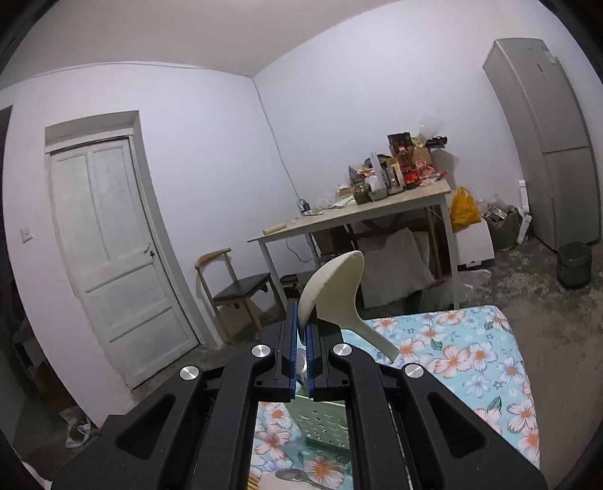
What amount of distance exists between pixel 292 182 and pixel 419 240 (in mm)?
1740

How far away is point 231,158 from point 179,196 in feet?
2.41

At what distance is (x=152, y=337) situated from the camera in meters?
1.49

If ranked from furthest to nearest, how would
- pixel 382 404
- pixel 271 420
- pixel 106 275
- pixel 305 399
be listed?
pixel 106 275 > pixel 271 420 > pixel 305 399 > pixel 382 404

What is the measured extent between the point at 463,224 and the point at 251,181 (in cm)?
199.0

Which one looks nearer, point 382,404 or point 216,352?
point 382,404

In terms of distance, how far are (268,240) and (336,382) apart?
1.39 meters

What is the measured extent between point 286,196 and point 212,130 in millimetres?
1137

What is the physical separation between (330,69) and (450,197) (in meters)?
1.83

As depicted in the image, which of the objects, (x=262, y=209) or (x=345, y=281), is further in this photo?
(x=262, y=209)

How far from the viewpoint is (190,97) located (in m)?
1.75

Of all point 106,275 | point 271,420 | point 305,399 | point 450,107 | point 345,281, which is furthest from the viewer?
point 450,107

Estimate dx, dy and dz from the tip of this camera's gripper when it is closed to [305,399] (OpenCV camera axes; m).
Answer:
(0.006, 0.135, 0.096)

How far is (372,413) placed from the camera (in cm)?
4.9

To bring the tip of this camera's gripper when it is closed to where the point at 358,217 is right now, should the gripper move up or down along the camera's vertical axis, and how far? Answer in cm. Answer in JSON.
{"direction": "up", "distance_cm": 18.7}

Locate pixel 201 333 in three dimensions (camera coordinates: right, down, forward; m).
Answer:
(-0.821, 0.709, 1.749)

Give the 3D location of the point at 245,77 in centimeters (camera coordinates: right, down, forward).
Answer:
(-69.9, -226.9, 240.1)

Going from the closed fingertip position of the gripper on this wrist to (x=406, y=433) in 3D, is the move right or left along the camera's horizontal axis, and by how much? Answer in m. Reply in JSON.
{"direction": "right", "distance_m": 0.032}

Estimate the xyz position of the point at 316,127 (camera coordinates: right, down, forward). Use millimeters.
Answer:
(199, -1339, 2312)

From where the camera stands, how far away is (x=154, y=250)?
1.63m

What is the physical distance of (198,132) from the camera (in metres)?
1.81

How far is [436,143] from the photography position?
1545mm

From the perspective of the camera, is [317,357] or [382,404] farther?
[317,357]

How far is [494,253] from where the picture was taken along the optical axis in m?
1.38

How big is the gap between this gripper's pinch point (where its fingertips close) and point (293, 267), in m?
2.24

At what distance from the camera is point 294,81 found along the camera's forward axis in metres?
2.23

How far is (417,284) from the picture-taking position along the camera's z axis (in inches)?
56.82
